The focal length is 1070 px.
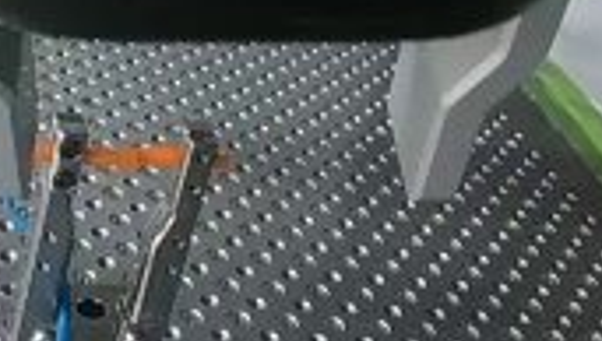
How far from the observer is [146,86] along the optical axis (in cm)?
56.5

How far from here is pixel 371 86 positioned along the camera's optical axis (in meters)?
0.643

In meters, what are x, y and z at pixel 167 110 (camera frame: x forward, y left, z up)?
(0.551, 0.069, 0.031)

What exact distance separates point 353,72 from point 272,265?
0.723ft

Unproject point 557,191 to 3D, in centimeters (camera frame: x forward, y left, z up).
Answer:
(59.4, -13.4, -1.1)

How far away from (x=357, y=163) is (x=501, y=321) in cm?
11.9

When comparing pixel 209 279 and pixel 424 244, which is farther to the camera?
pixel 424 244

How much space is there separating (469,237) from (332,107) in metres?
0.118

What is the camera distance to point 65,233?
0.660 ft

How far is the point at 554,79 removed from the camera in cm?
72.5

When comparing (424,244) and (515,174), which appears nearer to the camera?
(424,244)

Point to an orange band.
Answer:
(128, 156)

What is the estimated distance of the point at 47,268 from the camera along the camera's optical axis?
20.4 centimetres

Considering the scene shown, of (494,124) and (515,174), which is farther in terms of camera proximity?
(494,124)

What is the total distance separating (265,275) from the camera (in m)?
0.453

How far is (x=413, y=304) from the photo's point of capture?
46.8 cm

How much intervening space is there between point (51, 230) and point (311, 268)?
0.906 feet

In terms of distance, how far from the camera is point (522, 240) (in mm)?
540
